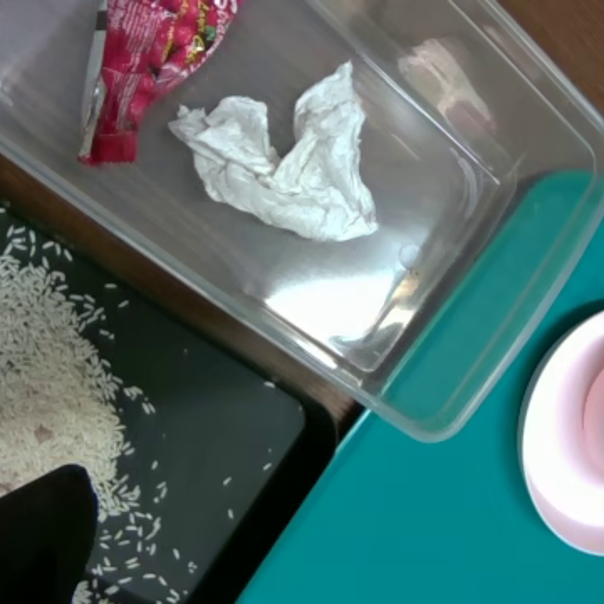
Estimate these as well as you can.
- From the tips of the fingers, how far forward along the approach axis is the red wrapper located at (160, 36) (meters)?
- 0.238 m
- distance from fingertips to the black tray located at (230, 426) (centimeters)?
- 24.9 cm
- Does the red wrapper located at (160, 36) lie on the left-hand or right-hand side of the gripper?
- Left
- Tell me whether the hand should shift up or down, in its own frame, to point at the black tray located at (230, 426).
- Down
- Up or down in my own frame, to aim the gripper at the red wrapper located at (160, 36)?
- Up
